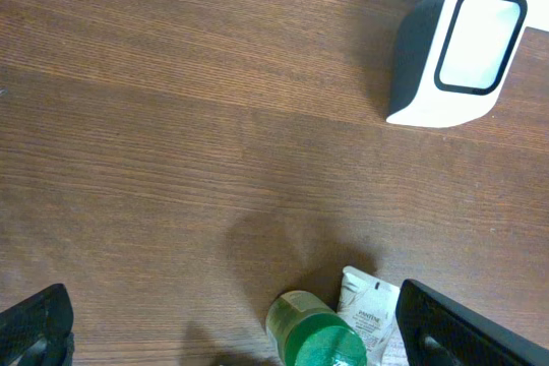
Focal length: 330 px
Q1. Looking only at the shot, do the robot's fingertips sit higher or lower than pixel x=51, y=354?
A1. Higher.

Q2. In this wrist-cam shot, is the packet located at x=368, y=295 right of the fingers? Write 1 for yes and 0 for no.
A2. 1

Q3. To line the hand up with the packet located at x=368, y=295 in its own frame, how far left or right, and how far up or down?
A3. Right 14.5 cm; down 20.0 cm.

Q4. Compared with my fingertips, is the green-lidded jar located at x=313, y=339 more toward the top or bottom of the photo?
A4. Bottom.

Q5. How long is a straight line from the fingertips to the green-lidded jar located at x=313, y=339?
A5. 20.9 cm.

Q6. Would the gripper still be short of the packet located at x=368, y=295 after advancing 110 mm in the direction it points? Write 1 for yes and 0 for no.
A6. 1

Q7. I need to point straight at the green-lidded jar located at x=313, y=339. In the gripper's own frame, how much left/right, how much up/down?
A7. Right 6.3 cm; down 16.2 cm.

